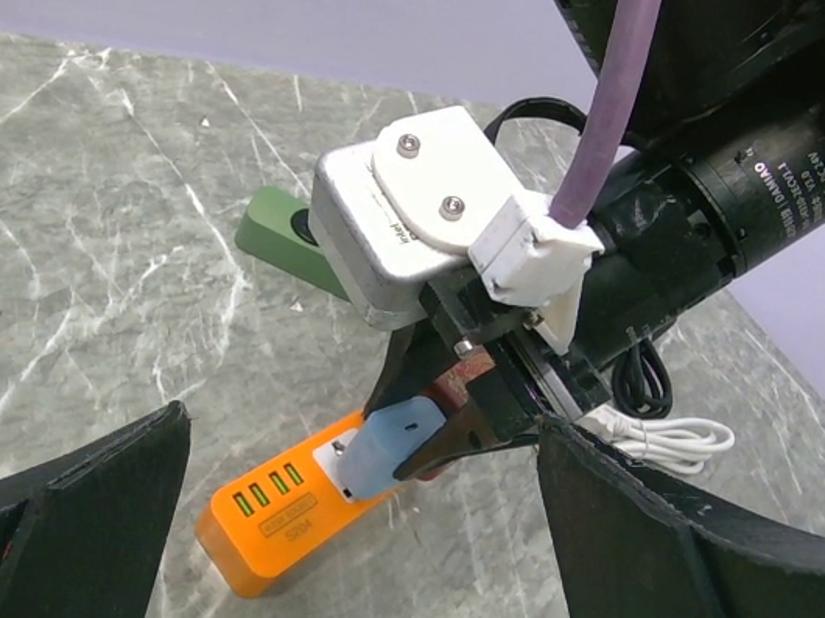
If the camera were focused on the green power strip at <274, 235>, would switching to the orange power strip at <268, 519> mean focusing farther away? No
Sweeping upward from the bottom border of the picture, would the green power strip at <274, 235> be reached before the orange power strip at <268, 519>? No
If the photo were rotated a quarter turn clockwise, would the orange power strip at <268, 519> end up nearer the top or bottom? Top
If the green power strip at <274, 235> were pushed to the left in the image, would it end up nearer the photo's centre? No
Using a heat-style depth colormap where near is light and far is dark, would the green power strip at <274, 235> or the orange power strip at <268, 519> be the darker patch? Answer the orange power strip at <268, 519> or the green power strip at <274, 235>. The green power strip
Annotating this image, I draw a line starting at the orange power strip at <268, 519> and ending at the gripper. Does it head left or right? Right
